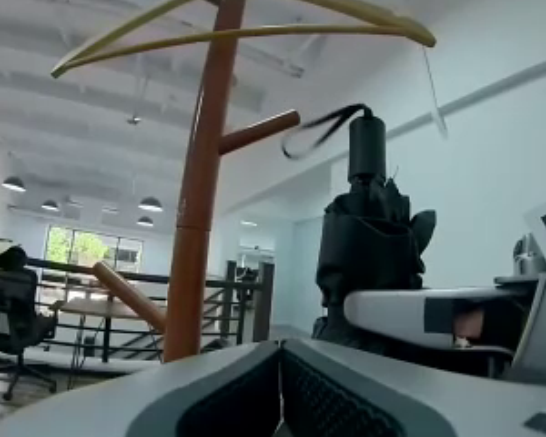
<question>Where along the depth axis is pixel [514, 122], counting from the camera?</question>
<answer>~104.4 cm.</answer>
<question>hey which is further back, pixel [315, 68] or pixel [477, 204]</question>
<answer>Pixel [315, 68].</answer>
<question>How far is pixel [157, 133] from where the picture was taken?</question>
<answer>~422.0 cm.</answer>
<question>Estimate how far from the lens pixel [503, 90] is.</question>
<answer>~110.0 cm.</answer>
